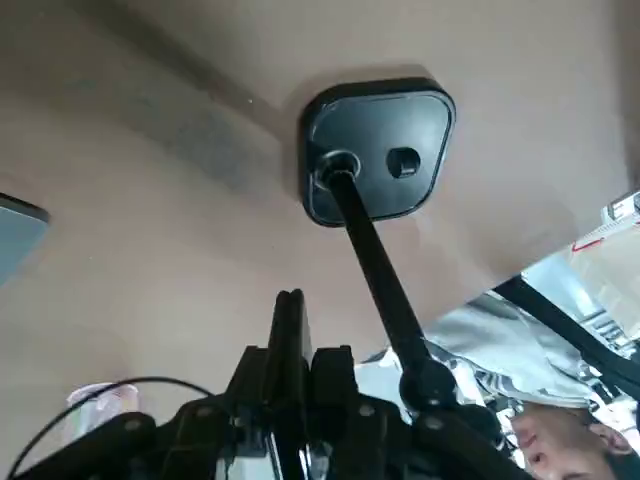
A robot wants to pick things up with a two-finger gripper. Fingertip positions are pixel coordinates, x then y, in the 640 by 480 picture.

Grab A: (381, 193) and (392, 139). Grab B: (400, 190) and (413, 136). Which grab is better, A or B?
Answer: B

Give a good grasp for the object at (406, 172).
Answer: [[402, 192], [406, 132]]

